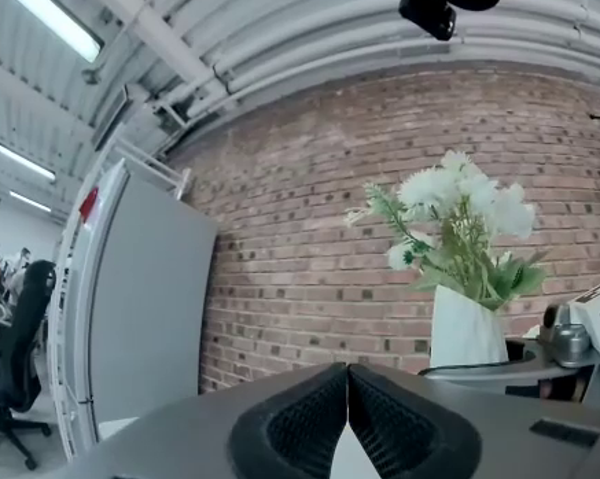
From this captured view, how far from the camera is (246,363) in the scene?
808mm

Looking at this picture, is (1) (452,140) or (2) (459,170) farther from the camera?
(1) (452,140)

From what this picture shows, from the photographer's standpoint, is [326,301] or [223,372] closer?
[326,301]

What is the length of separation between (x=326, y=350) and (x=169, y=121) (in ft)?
7.25

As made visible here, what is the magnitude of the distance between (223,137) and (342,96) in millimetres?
966

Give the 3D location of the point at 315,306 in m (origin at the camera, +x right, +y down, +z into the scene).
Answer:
(0.052, 0.251, 0.746)

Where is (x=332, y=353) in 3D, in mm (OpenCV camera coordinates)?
(104, 399, 653)

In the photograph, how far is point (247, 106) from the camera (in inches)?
64.06

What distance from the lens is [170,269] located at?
32.78 inches

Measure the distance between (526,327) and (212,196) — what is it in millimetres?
1670

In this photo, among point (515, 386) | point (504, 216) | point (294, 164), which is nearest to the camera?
point (515, 386)

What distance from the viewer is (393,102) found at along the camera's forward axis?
3.042ft

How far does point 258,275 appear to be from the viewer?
36.40 inches

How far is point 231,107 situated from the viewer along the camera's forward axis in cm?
174.1

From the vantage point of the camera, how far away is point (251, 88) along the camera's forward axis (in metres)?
1.31

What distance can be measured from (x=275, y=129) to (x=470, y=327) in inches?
55.94

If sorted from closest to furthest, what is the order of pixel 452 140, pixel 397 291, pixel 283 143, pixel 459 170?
pixel 459 170 < pixel 397 291 < pixel 452 140 < pixel 283 143

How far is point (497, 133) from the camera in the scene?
0.61m

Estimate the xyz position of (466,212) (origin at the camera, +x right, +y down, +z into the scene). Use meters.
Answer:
(0.161, -0.032, 0.164)

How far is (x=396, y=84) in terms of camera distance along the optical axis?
0.97 metres

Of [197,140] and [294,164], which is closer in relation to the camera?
[294,164]

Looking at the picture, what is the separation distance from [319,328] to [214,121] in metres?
2.02

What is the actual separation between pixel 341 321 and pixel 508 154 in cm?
96.7
